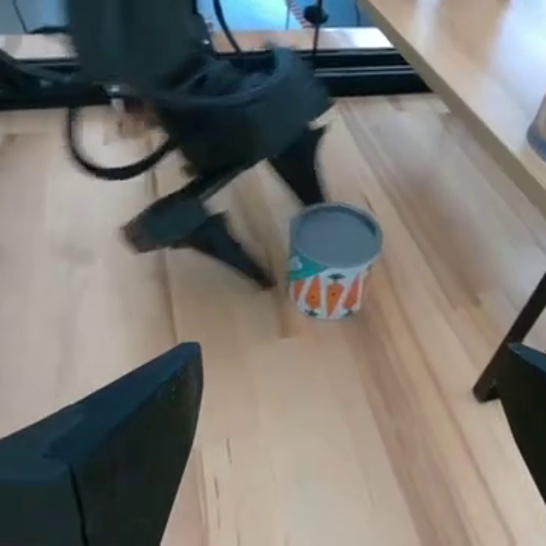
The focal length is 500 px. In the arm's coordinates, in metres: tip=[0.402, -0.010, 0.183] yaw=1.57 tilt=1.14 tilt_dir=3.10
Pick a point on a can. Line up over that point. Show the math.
Can: at (335, 232)
Spot straight below the gripper: below the image
Offset right in the image: about 0.018 m
Offset up in the image: about 0.202 m
Image right, in the arm's axes = (cos(yaw), sin(yaw)) = (cos(1.57), sin(1.57)) = (0.001, 1.000)
Image up, in the arm's axes = (-sin(yaw), cos(yaw)) = (-1.000, 0.001)
Move = offset right * image right + offset up * image up = 0.018 * (0.001, 1.000) + 0.202 * (-1.000, 0.001) = (-0.202, 0.018) m
New position = tip + move = (0.402, -0.010) + (-0.202, 0.018) = (0.200, 0.008) m
Distance to move = sqrt((-0.202)^2 + 0.018^2) = 0.203 m
Lined up before the move (within 0.02 m)? 0.203 >= 0.02, so no
